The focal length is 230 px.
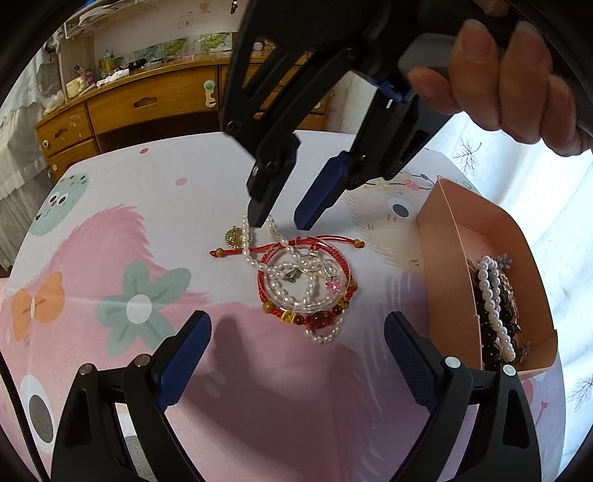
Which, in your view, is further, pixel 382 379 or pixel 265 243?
pixel 265 243

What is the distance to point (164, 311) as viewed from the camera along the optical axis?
0.405 ft

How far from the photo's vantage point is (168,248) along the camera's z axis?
5.95 inches

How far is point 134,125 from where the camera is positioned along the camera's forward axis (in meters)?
0.54

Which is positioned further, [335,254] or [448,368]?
[335,254]

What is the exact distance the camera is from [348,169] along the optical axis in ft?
0.40

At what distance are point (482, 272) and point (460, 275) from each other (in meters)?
0.03

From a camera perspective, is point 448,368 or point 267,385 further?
point 267,385

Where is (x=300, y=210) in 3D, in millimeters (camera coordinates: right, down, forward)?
(3, -27, 152)

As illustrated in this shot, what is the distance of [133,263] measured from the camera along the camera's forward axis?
0.457 ft

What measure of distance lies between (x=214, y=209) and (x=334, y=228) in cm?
9.9

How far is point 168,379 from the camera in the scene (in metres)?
0.06

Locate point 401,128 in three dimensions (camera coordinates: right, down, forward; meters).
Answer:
(0.063, -0.073, 0.111)

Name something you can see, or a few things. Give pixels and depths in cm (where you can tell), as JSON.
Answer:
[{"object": "pink paper box", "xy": [445, 260], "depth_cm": 13.8}, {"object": "gold pendant", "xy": [235, 237], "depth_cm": 16.1}, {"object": "red cord bracelet", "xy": [343, 260]}]

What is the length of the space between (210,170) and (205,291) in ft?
0.44

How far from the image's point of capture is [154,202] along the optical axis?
17.8 centimetres

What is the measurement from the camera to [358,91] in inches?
17.87

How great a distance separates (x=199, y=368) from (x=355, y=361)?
3.55 inches
